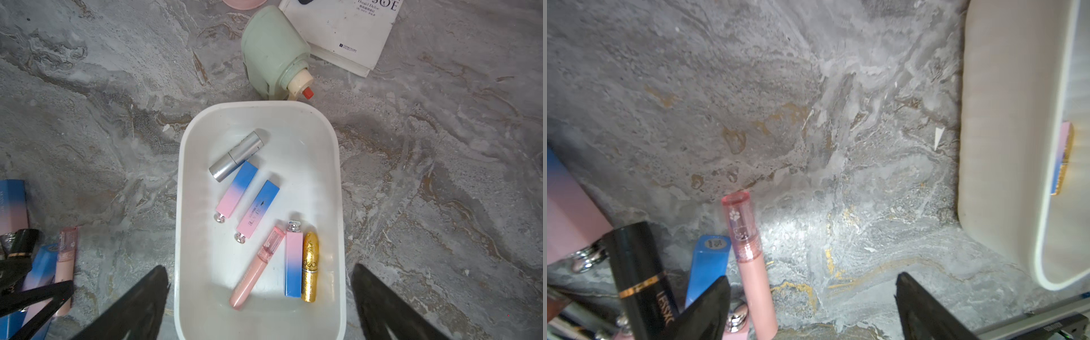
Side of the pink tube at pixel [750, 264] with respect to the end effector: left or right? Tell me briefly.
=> Left.
